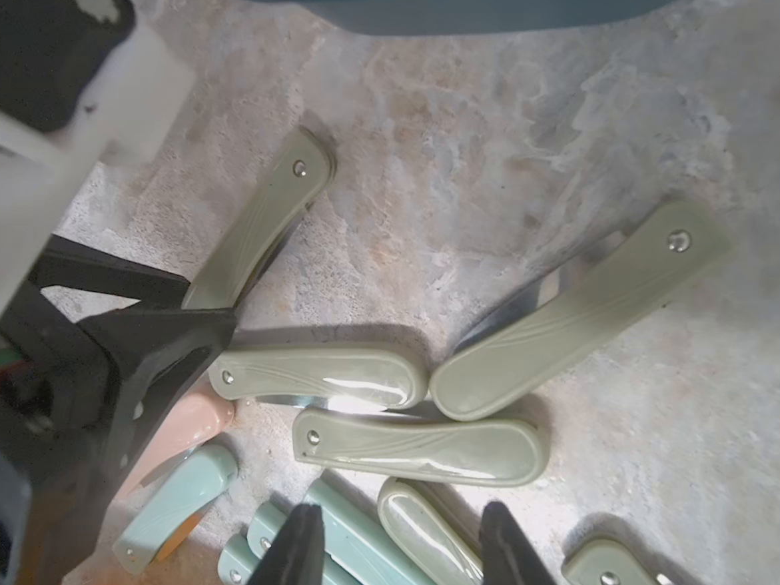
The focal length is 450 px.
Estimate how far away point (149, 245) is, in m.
0.22
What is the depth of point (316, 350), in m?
0.18
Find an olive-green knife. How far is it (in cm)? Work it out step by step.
Position in the image: (614, 282)
Edge pixels: (434, 402), (714, 217)
Size in the image = sqrt((714 - 434)^2 + (402 - 217)^2) = 336 px
Physical size: about 10.4 cm
Depth = focal length * physical size / size in the image = 450 * 10.4 / 336 = 13.9 cm
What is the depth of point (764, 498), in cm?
13.4
